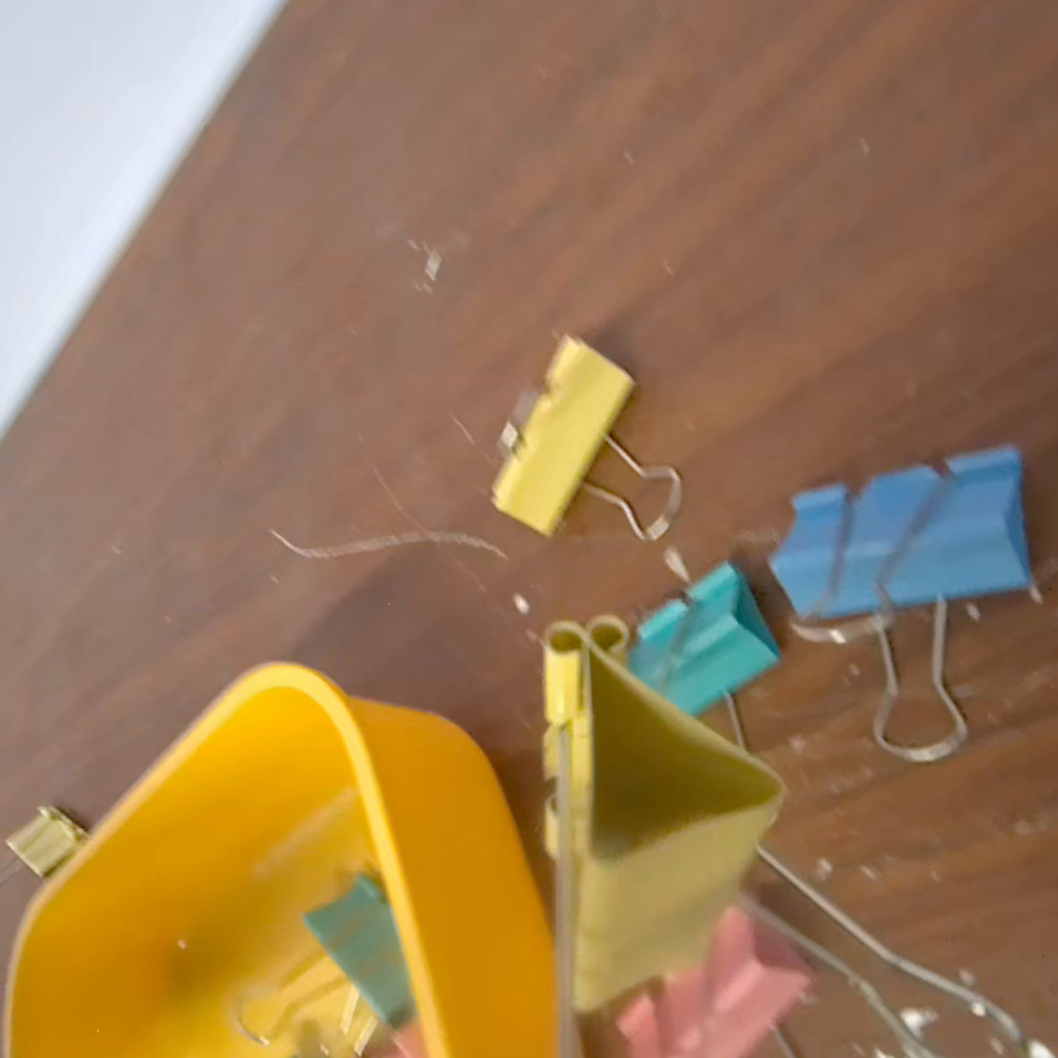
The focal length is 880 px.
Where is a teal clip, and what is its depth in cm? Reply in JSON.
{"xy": [701, 649], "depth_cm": 22.0}
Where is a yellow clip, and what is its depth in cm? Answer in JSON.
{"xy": [562, 421], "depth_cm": 26.2}
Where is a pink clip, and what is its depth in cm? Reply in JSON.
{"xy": [762, 980], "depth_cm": 19.8}
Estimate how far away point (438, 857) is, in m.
0.23
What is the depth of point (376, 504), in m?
0.34
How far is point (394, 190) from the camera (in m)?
0.35
